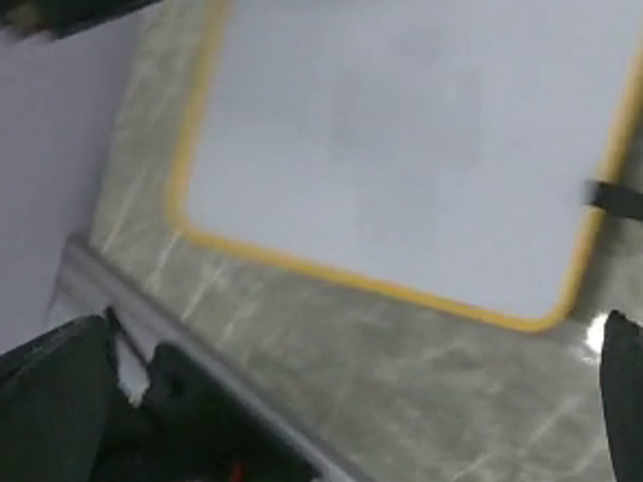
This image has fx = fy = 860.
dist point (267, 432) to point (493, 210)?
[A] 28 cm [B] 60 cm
A
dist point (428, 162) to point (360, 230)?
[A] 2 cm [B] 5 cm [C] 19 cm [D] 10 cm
B
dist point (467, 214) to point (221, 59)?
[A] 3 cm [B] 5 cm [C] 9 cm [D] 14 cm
D
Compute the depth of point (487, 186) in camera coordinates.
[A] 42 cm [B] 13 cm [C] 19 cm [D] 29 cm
A
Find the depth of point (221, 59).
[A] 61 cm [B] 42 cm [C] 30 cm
B
